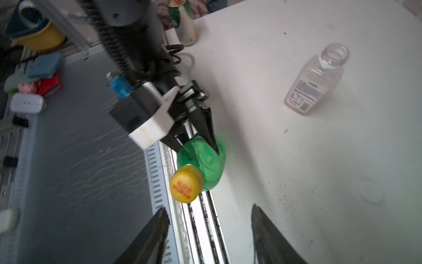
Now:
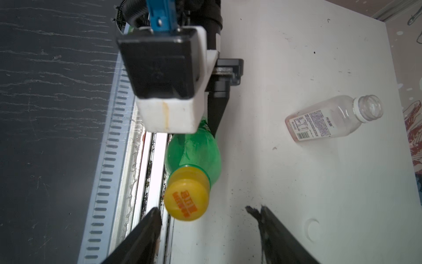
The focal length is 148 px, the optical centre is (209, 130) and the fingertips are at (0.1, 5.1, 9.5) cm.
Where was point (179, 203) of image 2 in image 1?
[179, 190]
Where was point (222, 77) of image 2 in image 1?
[190, 97]
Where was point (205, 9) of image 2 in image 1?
[160, 70]
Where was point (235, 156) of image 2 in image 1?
[252, 155]
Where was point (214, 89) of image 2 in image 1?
[187, 108]
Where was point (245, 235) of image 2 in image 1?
[294, 223]
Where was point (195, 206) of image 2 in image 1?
[189, 187]
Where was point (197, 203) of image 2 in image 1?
[190, 185]
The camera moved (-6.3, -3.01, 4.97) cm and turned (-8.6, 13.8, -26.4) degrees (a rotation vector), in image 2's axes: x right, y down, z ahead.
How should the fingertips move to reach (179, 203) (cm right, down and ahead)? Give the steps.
Same point in image 1: (179, 190)
Lens distortion: small
Without the rotation = (179, 190) rotated by (8.6, -13.8, 26.4) degrees = (122, 142)
Shift in y = 142 - 203 = -61 px
Pixels from centre = 142 - 130 = 12 px
Depth = (focal length × move down - pixels from centre × move ahead) / shift = (148 × (-3.01) - 12 × 4.97) / (-61) = (-445.48 - 59.64) / (-61) = -505.12 / (-61) = 8.3 cm
Right of the camera ≈ -1.7 cm
Down from the camera ≈ 3.8 cm
Offset = (right, down, depth) - fingertips = (-1.7, 3.8, 8.3) - (0.1, 5.1, 9.5) = (-1.8, -1.3, -1.2) cm
Would closing now pinch that exact spot? maybe
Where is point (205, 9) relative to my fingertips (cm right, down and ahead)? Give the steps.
Same point in image 1: (160, 70)
Lens distortion: small
Without the rotation = (160, 70) rotated by (8.6, -13.8, 26.4) degrees = (156, 7)
Shift in x = 156 - 205 = -49 px
Pixels from centre = 156 - 209 = -53 px
Depth = (focal length × move right - pixels from centre × move ahead) / shift = (148 × (-6.3) - (-53) × 4.97) / (-49) = (-932.4 - (-263.41)) / (-49) = -668.99 / (-49) = 13.7 cm
Right of the camera ≈ -0.4 cm
Down from the camera ≈ -10.4 cm
Offset = (right, down, depth) - fingertips = (-0.4, -10.4, 13.7) - (0.1, 5.1, 9.5) = (-0.5, -15.5, 4.2) cm
Would closing now pinch that exact spot? no
